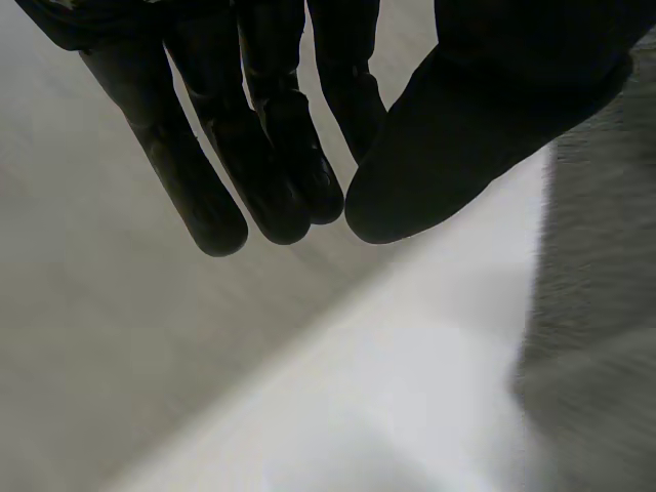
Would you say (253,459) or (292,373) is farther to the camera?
(292,373)

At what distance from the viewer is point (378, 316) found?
0.574m

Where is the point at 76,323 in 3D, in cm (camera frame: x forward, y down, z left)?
(52.7, 9.8, 33.4)

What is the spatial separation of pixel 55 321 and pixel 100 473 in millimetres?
218

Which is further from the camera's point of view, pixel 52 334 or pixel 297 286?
pixel 297 286

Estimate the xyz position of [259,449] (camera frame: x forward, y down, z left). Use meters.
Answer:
(0.461, 0.231, 0.080)

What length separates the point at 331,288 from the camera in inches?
26.43

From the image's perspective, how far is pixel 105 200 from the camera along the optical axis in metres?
0.537

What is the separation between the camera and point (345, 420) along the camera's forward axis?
1.406 feet

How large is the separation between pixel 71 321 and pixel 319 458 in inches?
14.53

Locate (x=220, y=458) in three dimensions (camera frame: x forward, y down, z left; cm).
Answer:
(47.6, 25.0, 12.9)

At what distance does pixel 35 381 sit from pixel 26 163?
279mm

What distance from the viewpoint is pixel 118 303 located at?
1.795ft

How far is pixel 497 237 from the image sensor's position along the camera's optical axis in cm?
58.8

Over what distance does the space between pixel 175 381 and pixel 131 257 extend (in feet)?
0.619

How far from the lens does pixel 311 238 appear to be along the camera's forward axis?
0.655m

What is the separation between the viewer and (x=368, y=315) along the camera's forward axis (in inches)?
23.30

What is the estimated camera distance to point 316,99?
2.139 feet

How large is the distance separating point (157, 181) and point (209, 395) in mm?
320

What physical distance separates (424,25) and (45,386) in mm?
828

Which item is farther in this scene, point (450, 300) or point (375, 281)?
point (375, 281)
